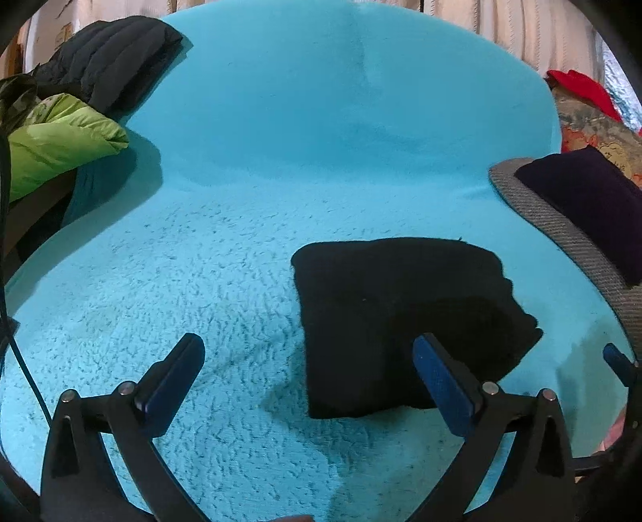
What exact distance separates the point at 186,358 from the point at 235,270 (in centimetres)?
17.7

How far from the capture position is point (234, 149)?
0.43 metres

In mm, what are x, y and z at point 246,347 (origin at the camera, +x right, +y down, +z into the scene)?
(-54, 68, 193)

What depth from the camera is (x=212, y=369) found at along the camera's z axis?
0.17 metres

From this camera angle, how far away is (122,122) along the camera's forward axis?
1.178 feet

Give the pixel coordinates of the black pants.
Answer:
(401, 321)

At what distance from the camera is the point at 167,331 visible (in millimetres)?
196

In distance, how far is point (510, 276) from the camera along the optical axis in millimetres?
268

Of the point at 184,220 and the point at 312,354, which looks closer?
the point at 312,354

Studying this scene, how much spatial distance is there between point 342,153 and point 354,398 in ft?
1.41

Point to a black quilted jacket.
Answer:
(116, 52)

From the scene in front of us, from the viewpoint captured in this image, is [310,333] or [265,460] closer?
[265,460]

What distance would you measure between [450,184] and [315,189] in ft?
1.07

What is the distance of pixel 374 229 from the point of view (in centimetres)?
33.9

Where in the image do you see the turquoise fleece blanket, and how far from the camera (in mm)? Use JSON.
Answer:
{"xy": [281, 161], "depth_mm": 446}

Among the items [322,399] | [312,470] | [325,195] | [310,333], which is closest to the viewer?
[312,470]

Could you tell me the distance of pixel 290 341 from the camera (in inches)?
7.82

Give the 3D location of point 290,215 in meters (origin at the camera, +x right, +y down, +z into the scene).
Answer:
(-0.030, -0.073, 0.361)

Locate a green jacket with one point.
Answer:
[56, 137]

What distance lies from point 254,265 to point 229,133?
30.3 cm

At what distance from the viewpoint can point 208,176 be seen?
0.45 metres
